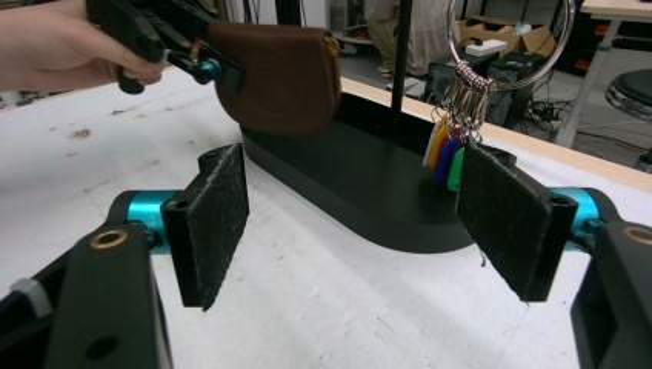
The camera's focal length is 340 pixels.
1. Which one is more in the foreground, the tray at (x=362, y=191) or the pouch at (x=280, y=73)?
pouch
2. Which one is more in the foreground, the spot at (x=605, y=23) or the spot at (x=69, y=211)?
spot at (x=69, y=211)
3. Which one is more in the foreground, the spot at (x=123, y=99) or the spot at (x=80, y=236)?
spot at (x=80, y=236)
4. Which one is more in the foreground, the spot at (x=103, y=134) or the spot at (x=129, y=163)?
spot at (x=129, y=163)
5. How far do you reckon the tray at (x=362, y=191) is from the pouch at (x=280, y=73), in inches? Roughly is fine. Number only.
5
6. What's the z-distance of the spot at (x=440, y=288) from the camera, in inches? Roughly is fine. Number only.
9
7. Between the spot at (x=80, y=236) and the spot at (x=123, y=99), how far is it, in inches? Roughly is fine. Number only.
13
